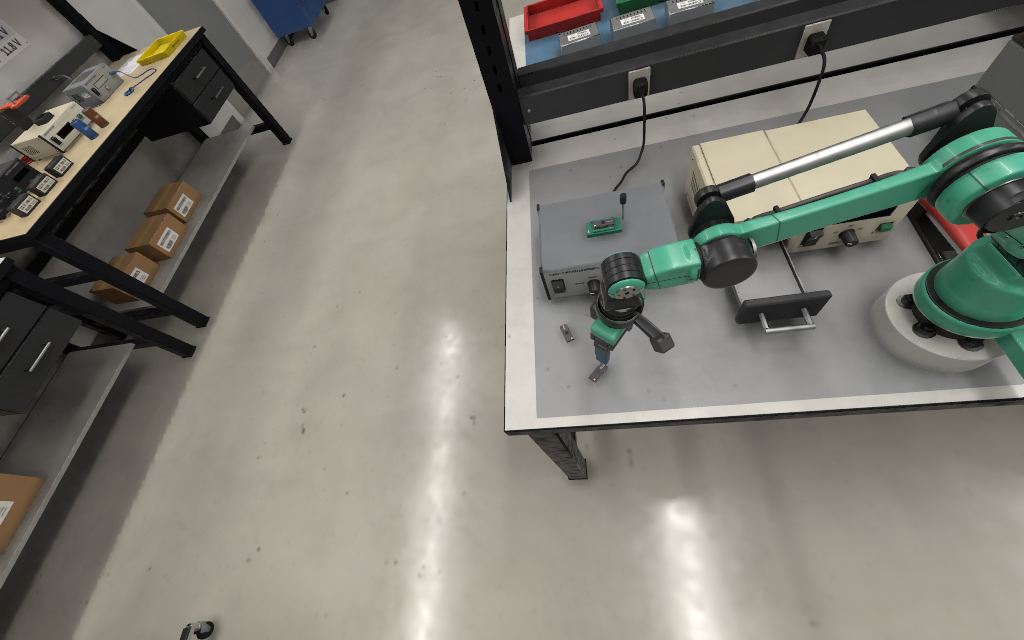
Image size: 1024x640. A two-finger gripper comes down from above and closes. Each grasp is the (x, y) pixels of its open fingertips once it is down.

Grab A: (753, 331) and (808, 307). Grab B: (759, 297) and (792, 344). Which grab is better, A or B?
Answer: B

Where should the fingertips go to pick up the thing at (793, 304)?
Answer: [[768, 295], [794, 344]]

